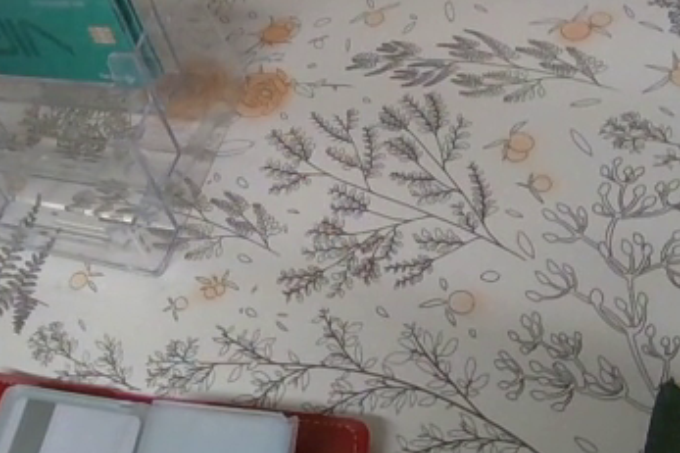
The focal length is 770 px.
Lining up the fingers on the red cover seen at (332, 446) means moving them 2.1 centimetres to the right and 12.1 centimetres down.
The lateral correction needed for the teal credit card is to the left.
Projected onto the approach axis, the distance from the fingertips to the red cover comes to 10.8 centimetres.
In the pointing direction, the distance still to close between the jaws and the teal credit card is 23.0 centimetres.
